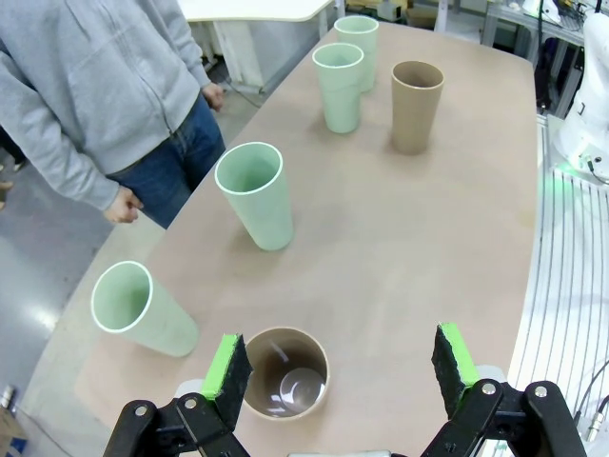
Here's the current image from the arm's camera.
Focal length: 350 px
[request] Which is the far one, the point at (57, 177) or the tan cup at pixel (284, 372)?
[reply] the point at (57, 177)
[request] Give me the range from the camera to the point at (22, 264).
[reply] about 67.6 inches
[request] Determine whether the point at (559, 149) is positioned farther from the camera than the point at (481, 204).
[reply] yes
[request] how far apart the tan cup at pixel (284, 372) and the point at (47, 308)
[reply] about 72.3 inches
[request] How far apart are the point at (57, 177) and the point at (481, 204) in real space, point to point?
[reply] about 31.4 inches
[request] The point at (79, 152) or the point at (47, 308), farther from camera?
[reply] the point at (47, 308)
[request] The point at (559, 149) is how far from the point at (44, 41)?
[reply] about 46.9 inches
